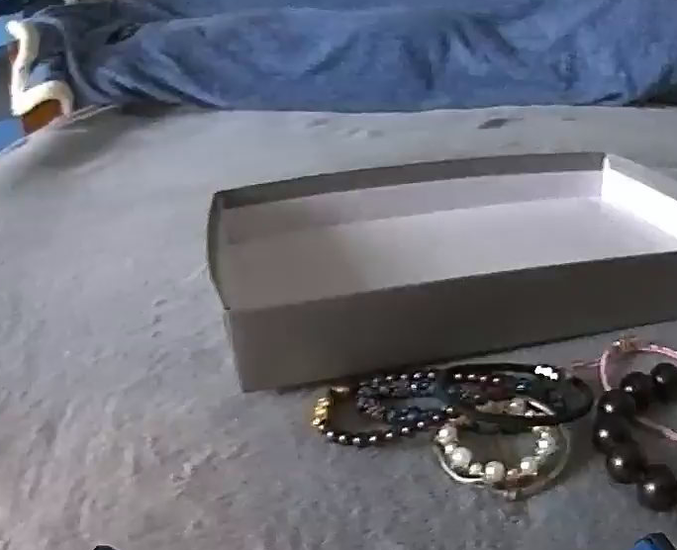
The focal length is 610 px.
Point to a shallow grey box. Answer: (481, 310)
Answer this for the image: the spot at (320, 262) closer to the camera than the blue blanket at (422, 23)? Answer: Yes
